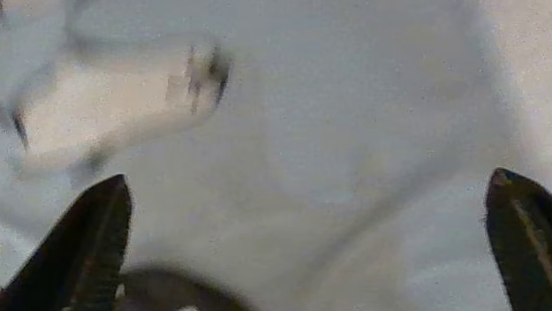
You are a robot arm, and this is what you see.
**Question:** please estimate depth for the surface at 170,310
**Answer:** 35.3 cm

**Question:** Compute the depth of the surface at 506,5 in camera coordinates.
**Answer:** 52.4 cm

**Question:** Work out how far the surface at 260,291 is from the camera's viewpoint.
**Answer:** 36.1 cm

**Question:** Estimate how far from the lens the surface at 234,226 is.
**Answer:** 38.6 cm

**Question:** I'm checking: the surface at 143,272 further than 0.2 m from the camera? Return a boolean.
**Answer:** True

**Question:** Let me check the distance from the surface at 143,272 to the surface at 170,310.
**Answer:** 3.2 cm

